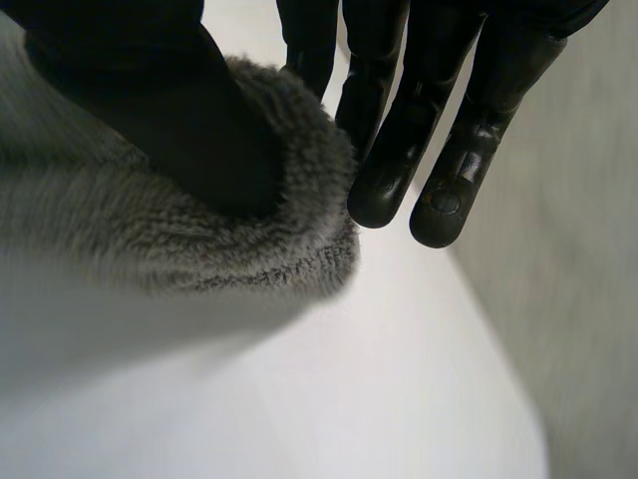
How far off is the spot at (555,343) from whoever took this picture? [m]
0.624 m
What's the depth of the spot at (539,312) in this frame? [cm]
62.7 cm
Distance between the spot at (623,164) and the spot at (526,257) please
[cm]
18.3 cm
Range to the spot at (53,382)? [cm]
26.9 cm
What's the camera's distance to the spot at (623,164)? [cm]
54.6 cm
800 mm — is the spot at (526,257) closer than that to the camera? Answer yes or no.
Yes
